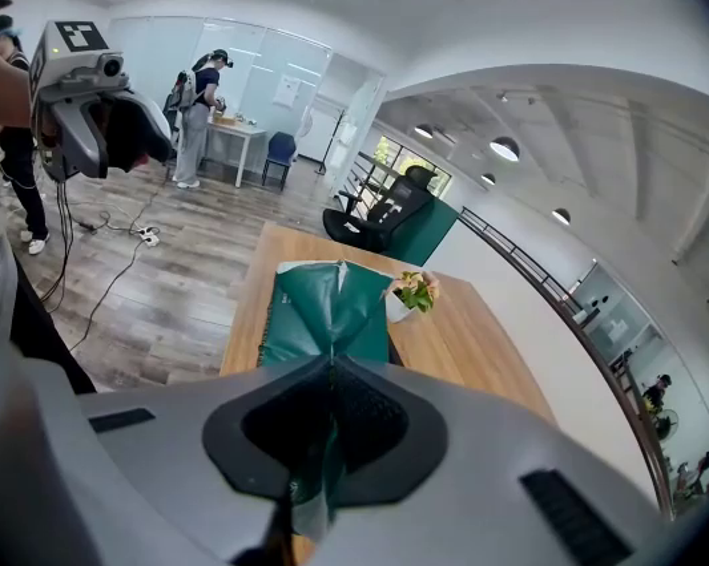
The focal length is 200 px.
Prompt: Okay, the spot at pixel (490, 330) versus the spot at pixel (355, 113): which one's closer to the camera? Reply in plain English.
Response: The nearer to the camera, of the spot at pixel (490, 330) and the spot at pixel (355, 113), is the spot at pixel (490, 330).

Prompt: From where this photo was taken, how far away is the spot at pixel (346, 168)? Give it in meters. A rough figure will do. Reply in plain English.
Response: The estimated depth of the spot at pixel (346, 168) from the camera is 3.5m.

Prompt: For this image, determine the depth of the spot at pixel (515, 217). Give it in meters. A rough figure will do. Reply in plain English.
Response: Along the camera's viewing axis, the spot at pixel (515, 217) is 5.7m out.

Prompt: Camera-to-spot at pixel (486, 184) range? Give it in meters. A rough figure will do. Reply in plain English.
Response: The image puts the spot at pixel (486, 184) at a depth of 6.1m.

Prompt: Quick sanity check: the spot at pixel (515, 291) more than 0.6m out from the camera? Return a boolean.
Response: true

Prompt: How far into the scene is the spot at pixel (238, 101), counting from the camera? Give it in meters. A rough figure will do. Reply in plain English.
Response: The spot at pixel (238, 101) appears at a camera distance of 2.1m.

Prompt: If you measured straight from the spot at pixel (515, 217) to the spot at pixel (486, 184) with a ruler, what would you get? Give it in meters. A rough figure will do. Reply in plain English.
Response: The estimated distance from the spot at pixel (486, 184) to the spot at pixel (515, 217) is 1.6m.

